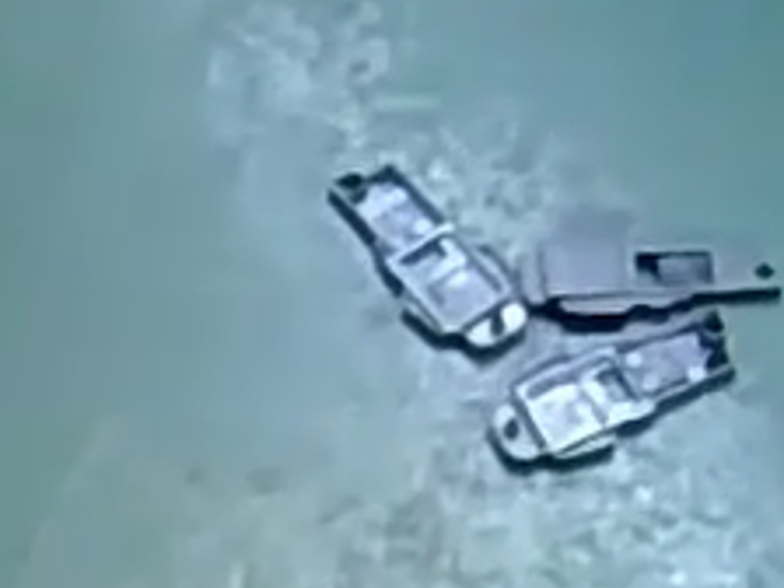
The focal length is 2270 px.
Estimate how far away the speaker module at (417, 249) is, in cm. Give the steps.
Opposite edges: (375, 168), (498, 354)
Real span ~ 3.6 cm
Span in the image = sqrt((498 - 375)**2 + (354 - 168)**2) = 223 px
Distance from the camera = focal length * real span / span in the image = 2270 * 3.6 / 223 = 36.6 cm
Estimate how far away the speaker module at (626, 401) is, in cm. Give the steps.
Opposite edges: (489, 443), (730, 352)
Real span ~ 3.9 cm
Span in the image = sqrt((730 - 489)**2 + (443 - 352)**2) = 258 px
Distance from the camera = focal length * real span / span in the image = 2270 * 3.9 / 258 = 34.3 cm
